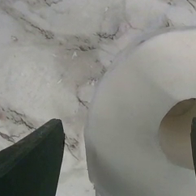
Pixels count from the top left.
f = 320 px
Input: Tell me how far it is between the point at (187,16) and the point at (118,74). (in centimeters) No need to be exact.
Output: 13 cm
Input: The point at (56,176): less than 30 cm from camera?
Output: Yep
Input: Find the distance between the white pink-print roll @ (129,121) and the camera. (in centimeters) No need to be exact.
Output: 16 cm
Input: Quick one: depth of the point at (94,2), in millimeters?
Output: 260 mm
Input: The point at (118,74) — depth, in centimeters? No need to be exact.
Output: 15 cm
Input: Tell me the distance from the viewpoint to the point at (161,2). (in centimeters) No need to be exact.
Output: 25 cm
